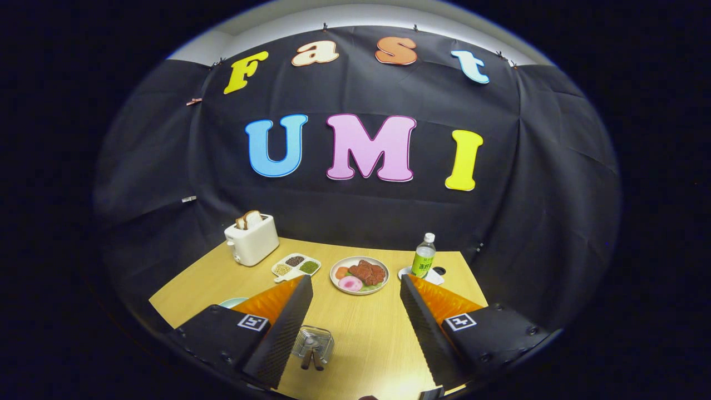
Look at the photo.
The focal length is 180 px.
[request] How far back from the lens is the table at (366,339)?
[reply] 30.9 cm
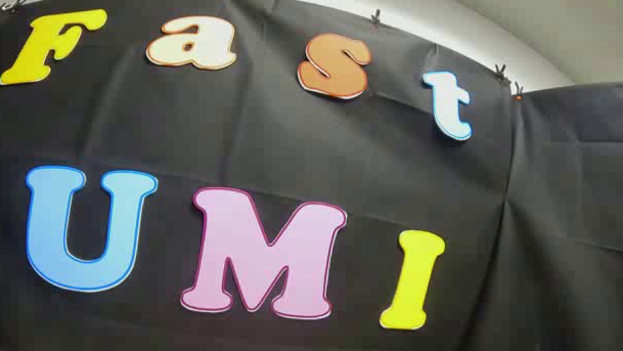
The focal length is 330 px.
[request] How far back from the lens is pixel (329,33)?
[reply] 83.7 cm
